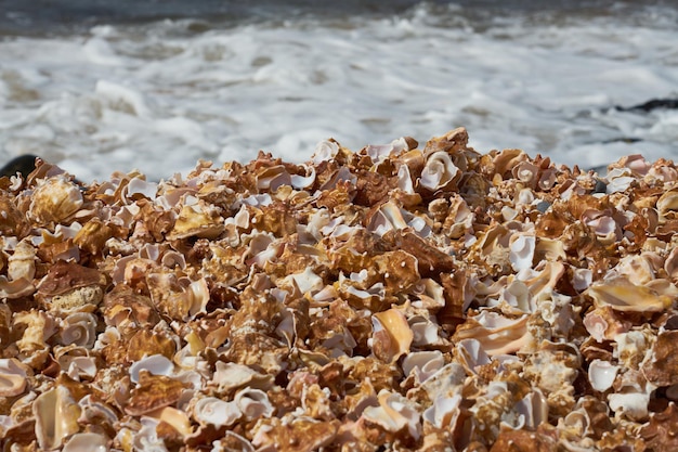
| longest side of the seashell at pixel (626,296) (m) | 0.08 |
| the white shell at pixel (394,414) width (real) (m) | 0.03 |
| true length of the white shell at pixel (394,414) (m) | 0.05 |
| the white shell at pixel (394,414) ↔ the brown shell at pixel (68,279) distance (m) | 0.41 |
